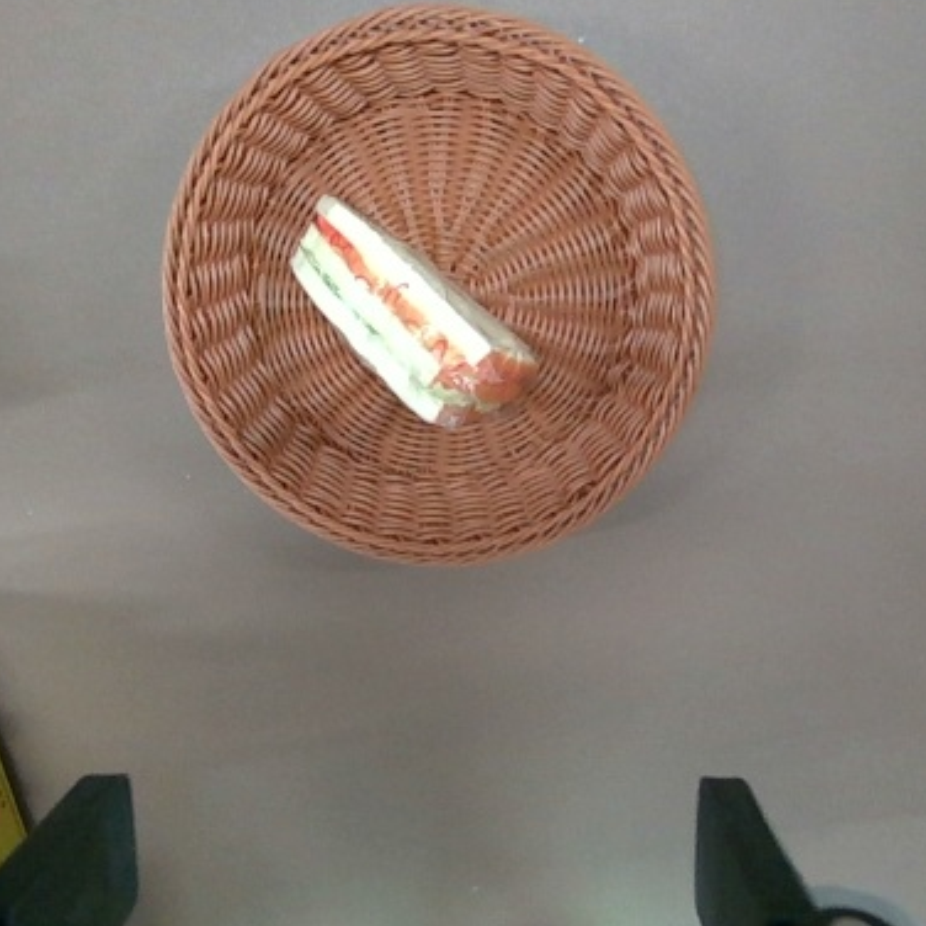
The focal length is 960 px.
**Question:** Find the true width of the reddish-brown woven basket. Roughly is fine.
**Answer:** Roughly 11 inches.

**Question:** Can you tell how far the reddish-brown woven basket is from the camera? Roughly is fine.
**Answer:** Somewhere near 21 inches.

